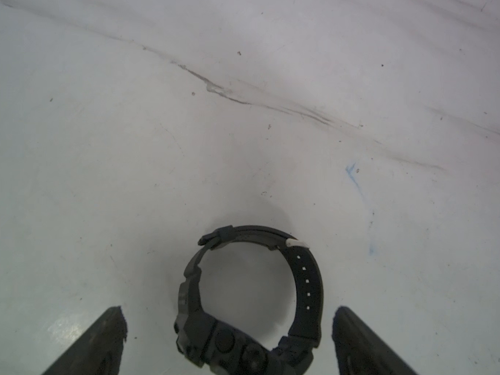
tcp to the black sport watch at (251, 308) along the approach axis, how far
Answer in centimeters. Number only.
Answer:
3.3
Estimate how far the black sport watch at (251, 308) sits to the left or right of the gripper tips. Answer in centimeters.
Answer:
right 1.6
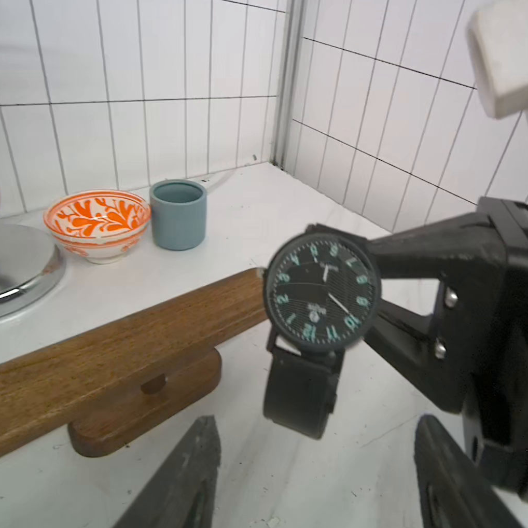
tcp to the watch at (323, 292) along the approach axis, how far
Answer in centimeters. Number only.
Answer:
2.9
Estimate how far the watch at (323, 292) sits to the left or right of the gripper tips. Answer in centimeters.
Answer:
right 0.4
